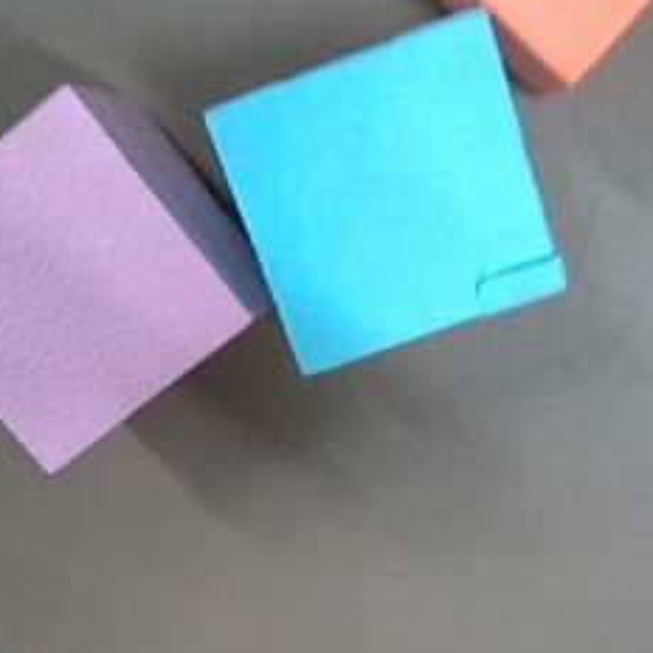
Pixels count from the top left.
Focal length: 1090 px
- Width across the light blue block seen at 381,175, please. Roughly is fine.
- 59 millimeters
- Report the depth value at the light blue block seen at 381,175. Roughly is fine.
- 227 millimeters
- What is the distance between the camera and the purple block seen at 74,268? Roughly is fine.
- 229 millimeters
